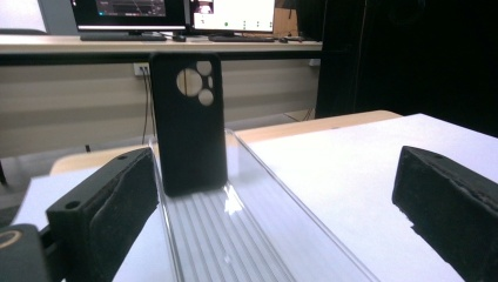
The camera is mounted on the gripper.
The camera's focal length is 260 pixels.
Q1. What would you say the width of the black phone case is?
A1. It's about 7.5 cm across.

Q2. Depth to the black phone case, please.
A2. Depth: 29.2 cm.

Q3. Next: overall length of the black phone case.
A3. Around 16.1 cm, longest side.

